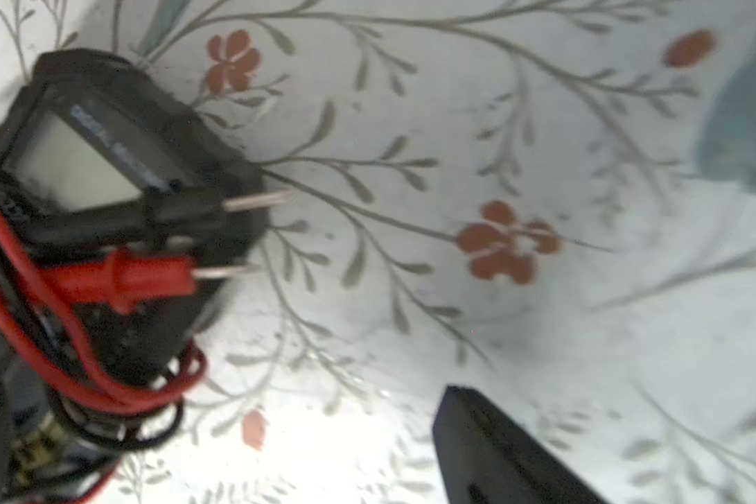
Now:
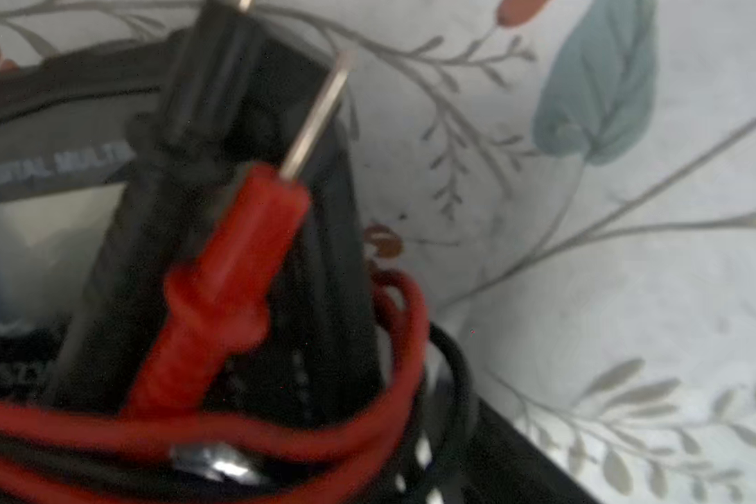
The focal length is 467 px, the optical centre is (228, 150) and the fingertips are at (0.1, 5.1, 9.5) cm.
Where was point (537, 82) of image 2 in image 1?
[699, 115]
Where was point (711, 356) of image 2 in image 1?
out of view
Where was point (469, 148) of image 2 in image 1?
[632, 164]
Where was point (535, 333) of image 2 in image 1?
[688, 353]
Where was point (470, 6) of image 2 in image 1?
[641, 47]
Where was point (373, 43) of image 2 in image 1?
[553, 67]
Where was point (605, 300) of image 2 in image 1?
out of view
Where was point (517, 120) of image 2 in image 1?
[679, 146]
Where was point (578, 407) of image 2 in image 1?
[733, 443]
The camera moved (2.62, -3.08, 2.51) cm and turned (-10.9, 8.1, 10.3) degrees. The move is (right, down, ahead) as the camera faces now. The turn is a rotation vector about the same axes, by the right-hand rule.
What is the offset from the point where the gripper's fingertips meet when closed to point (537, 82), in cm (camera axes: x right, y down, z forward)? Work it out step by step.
Match in image 1: (699, 115)
Lens distortion: small
Without the rotation = (699, 115) rotated by (10.9, -8.1, -10.3) degrees = (580, -40)
Disparity in y = -40 - 82 = -122 px
Pixels from centre = -40 - 150 = -190 px
Depth = (focal length * move down - pixels from centre * move ahead) / disparity = (467 * (-3.08) - (-190) * 2.51) / (-122) = (-1438.36 - (-476.9)) / (-122) = -961.46 / (-122) = 7.9 cm
Right of the camera = (x - centre x) * depth / focal length = (537 - 228) * 7.9 / 467 = 5.2 cm
Down from the camera = (y - centre y) * depth / focal length = (82 - 150) * 7.9 / 467 = -1.2 cm
Offset = (right, down, depth) - fingertips = (5.2, -1.2, 7.9) - (0.1, 5.1, 9.5) = (5.1, -6.3, -1.6) cm
Between the fingers? no
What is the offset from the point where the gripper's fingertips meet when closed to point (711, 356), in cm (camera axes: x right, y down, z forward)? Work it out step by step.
Match in image 1: out of view, so can't triangulate
Depth by eye ≈ 8.8 cm
Right of the camera ≈ 9.1 cm
Down from the camera ≈ 3.6 cm
Offset = (right, down, depth) - fingertips = (9.1, 3.6, 8.8) - (0.1, 5.1, 9.5) = (9.0, -1.5, -0.7) cm
Between the fingers? no
